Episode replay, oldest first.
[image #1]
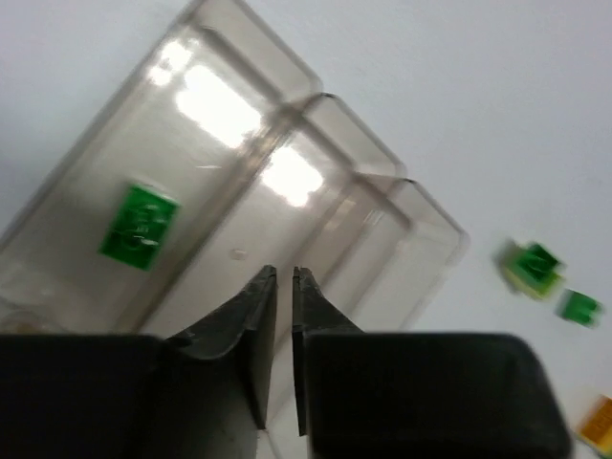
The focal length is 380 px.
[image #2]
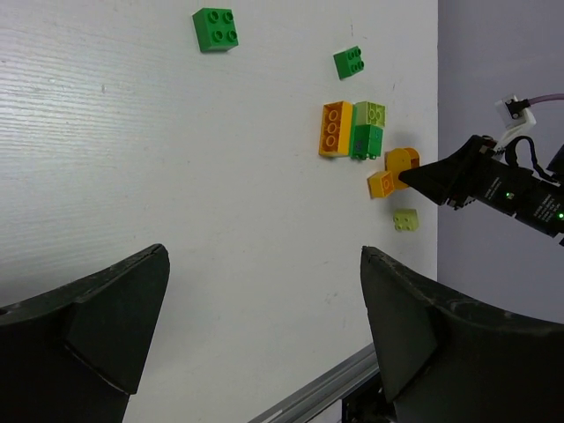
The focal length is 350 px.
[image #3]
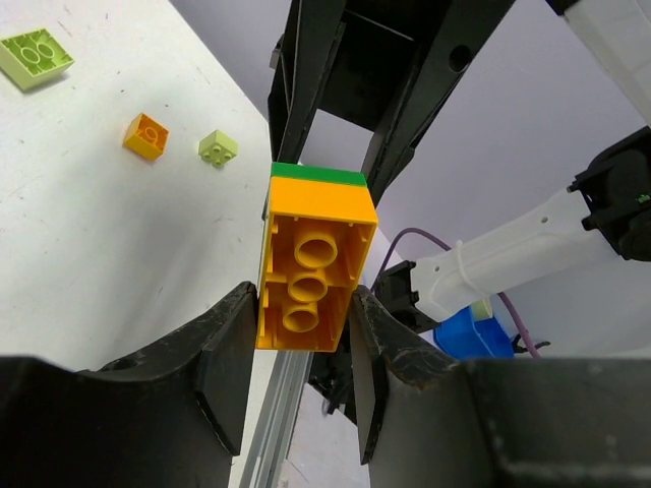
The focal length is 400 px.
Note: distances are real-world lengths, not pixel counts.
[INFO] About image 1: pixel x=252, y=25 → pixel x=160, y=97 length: 80 millimeters
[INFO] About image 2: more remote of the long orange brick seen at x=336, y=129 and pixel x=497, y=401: The long orange brick seen at x=336, y=129
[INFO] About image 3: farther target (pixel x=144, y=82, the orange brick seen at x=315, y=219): Pixel x=144, y=82
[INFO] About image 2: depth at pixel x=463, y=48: 670 millimeters
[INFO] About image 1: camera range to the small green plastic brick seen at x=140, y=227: 227 millimeters
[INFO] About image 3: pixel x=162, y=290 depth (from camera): 364 millimeters
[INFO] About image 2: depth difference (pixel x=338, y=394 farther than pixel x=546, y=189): 97 millimeters
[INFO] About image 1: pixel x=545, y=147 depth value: 370 millimeters
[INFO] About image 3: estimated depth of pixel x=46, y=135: 324 millimeters
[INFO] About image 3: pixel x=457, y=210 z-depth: 750 millimeters
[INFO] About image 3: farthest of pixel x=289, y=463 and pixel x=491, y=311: Pixel x=491, y=311
